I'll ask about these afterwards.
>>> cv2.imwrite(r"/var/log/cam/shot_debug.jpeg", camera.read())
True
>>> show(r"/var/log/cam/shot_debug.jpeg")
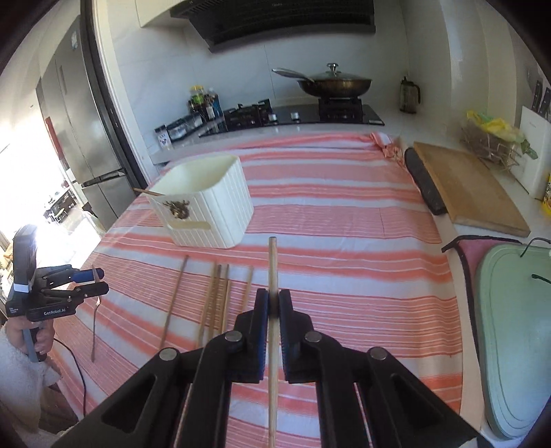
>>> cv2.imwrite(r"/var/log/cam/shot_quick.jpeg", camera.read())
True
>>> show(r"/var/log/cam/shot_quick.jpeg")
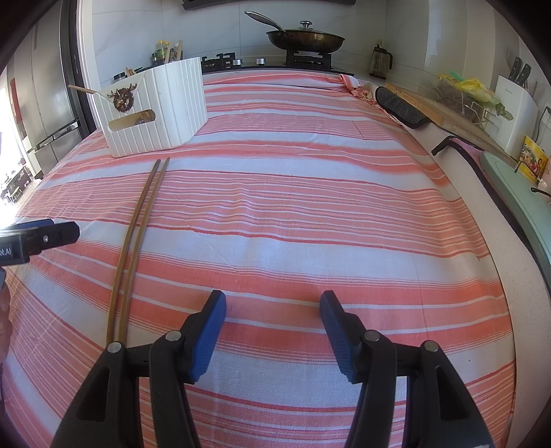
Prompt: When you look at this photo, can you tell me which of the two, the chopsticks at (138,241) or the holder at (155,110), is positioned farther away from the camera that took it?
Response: holder

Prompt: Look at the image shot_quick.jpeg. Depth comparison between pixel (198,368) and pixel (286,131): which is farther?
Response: pixel (286,131)

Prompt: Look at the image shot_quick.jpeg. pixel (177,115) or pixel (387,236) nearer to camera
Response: pixel (387,236)

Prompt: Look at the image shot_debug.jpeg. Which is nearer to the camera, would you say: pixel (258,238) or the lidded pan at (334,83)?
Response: pixel (258,238)

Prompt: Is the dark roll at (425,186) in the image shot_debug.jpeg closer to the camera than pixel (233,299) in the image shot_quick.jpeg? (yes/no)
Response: no

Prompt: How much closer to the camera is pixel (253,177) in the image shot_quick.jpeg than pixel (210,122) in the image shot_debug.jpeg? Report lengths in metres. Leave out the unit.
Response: 0.845

